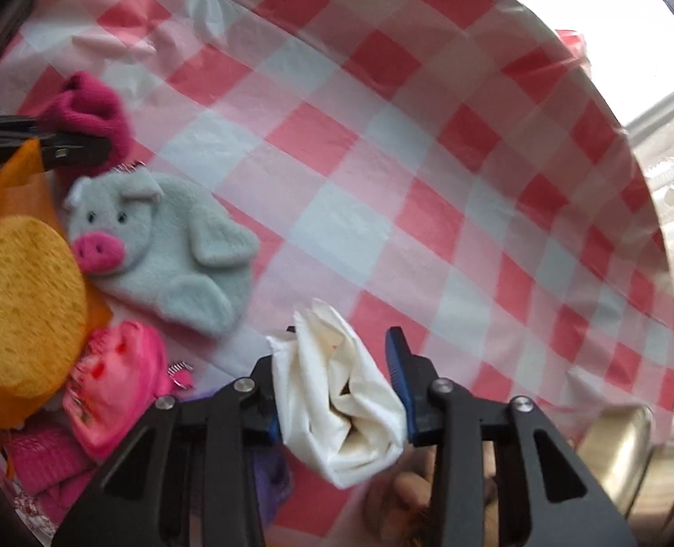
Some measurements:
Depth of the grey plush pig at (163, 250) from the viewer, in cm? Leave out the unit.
11.9
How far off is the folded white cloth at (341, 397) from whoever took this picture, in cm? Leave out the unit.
8.2
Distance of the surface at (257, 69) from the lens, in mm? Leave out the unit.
181
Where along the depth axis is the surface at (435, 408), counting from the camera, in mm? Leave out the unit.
72
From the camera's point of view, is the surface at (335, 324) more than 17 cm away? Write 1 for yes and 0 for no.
0
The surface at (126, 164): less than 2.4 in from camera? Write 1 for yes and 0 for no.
0
